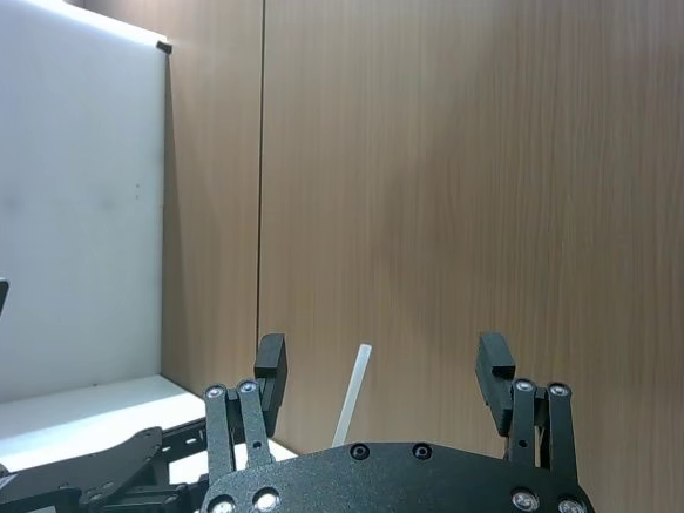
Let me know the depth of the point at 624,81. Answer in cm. The point at 624,81 sits about 35.7 centimeters away.
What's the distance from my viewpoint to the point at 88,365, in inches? Depth: 36.4 inches.
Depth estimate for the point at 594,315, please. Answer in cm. Roughly 37.2 centimeters.
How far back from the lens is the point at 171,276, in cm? That's 96.3 centimeters.
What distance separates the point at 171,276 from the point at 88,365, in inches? 9.3 inches or so.
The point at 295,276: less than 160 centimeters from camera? Yep
